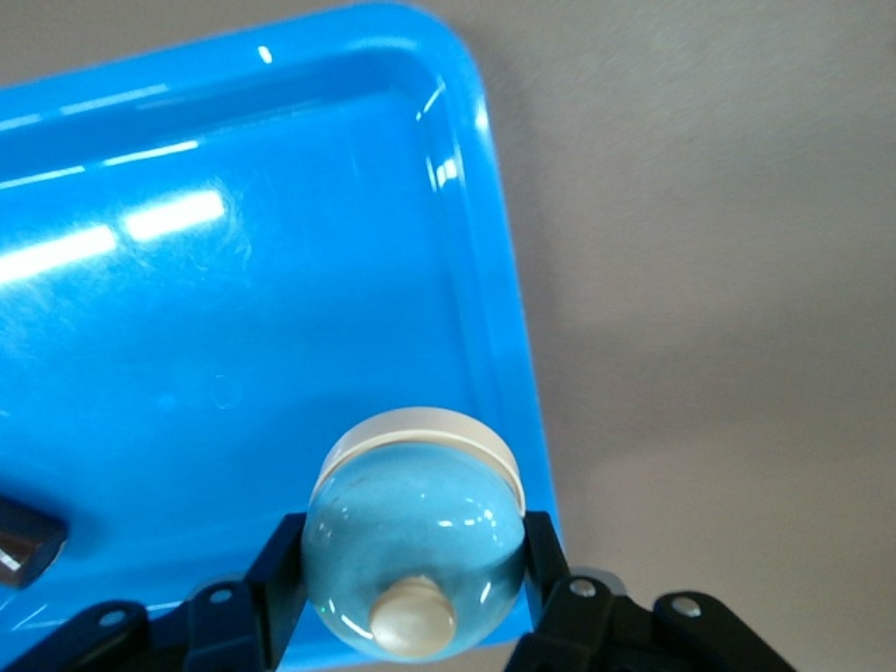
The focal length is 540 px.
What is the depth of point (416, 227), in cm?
22.4
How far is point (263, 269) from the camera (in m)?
0.232
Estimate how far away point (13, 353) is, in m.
0.247
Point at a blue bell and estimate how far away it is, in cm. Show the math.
Pixel: (412, 541)
Endpoints: (303, 534), (524, 534)
Size in pixels = 524 - 303 = 221 px
Real size ~ 5.4 cm
Depth = focal length * real size / size in pixels = 540 * 5.4 / 221 = 13.2 cm
